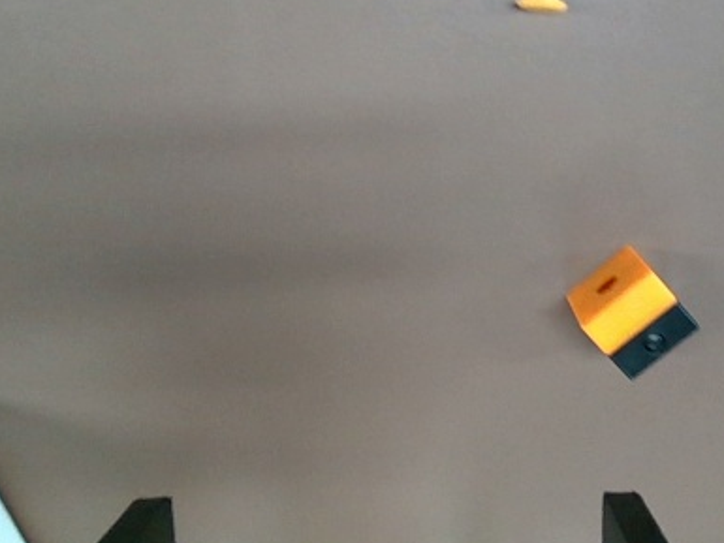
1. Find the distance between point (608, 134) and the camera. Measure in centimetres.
Around 58.4 cm.
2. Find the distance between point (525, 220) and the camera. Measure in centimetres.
Around 61.5 cm.
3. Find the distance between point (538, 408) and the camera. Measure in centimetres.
Around 67.3 cm.
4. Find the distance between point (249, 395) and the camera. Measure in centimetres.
Around 69.6 cm.
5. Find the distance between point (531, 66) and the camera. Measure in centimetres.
Around 57.3 cm.
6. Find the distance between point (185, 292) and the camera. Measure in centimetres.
Around 66.8 cm.
